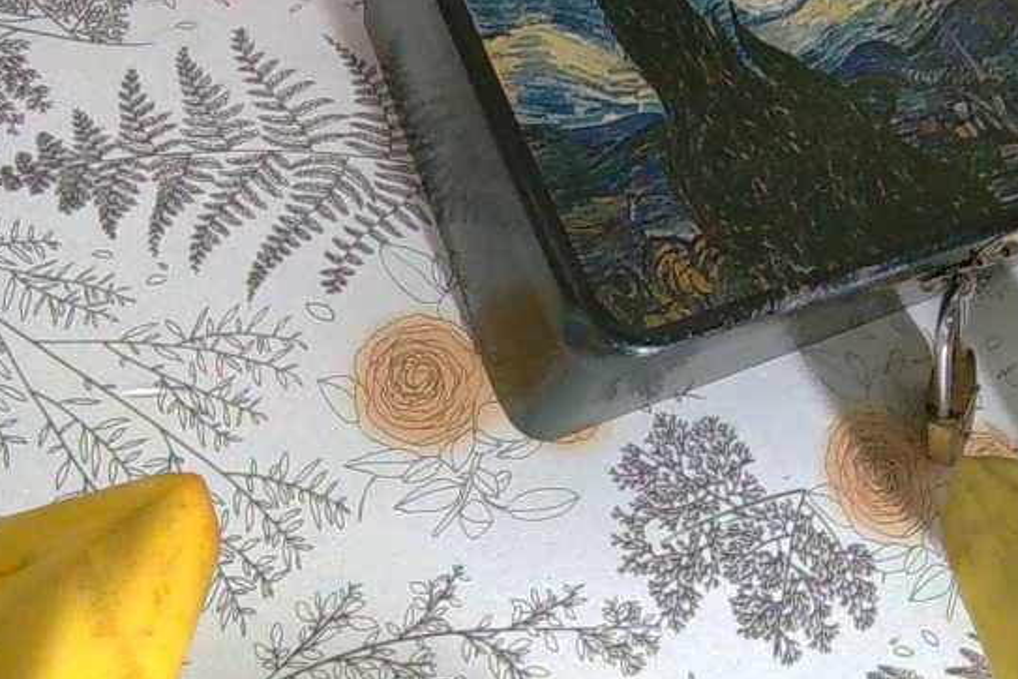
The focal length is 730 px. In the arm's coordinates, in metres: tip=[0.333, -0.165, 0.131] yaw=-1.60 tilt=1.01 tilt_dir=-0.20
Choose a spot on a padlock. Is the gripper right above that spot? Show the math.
Padlock: at (951, 406)
Where the gripper would land: (459, 587)
Offset right in the image ≈ 0.139 m
Offset up in the image ≈ 0.048 m
Image right, in the arm's axes = (cos(yaw), sin(yaw)) = (cos(-1.60), sin(-1.60)) = (-0.029, -1.000)
Image up, in the arm's axes = (-sin(yaw), cos(yaw)) = (1.000, -0.029)
Move = offset right × image right + offset up × image up = 0.139 × (-0.029, -1.000) + 0.048 × (1.000, -0.029) = (0.044, -0.140) m
Goal = tip + move = (0.333, -0.165) + (0.044, -0.140) = (0.377, -0.305) m
Length of the move = √(0.044² + (-0.140)²) = 0.147 m
Lined up (within 0.02 m)? 0.147 ≥ 0.02, so no
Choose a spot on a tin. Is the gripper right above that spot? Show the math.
Tin: at (801, 30)
Where the gripper would land: (459, 587)
Offset right in the image ≈ 0.069 m
Offset up in the image ≈ 0.126 m
Image right, in the arm's axes = (cos(yaw), sin(yaw)) = (cos(-1.60), sin(-1.60)) = (-0.029, -1.000)
Image up, in the arm's axes = (-sin(yaw), cos(yaw)) = (1.000, -0.029)
Move = offset right × image right + offset up × image up = 0.069 × (-0.029, -1.000) + 0.126 × (1.000, -0.029) = (0.124, -0.073) m
Goal = tip + move = (0.333, -0.165) + (0.124, -0.073) = (0.457, -0.238) m
Length of the move = √(0.124² + (-0.073)²) = 0.144 m
Lined up (within 0.02 m)? 0.144 ≥ 0.02, so no
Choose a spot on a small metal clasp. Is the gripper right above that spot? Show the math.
Small metal clasp: at (987, 252)
Where the gripper would land: (459, 587)
Offset right in the image ≈ 0.116 m
Offset up in the image ≈ 0.071 m
Image right, in the arm's axes = (cos(yaw), sin(yaw)) = (cos(-1.60), sin(-1.60)) = (-0.029, -1.000)
Image up, in the arm's axes = (-sin(yaw), cos(yaw)) = (1.000, -0.029)
Move = offset right × image right + offset up × image up = 0.116 × (-0.029, -1.000) + 0.071 × (1.000, -0.029) = (0.068, -0.118) m
Goal = tip + move = (0.333, -0.165) + (0.068, -0.118) = (0.401, -0.283) m
Length of the move = √(0.068² + (-0.118)²) = 0.136 m
Lined up (within 0.02 m)? 0.136 ≥ 0.02, so no
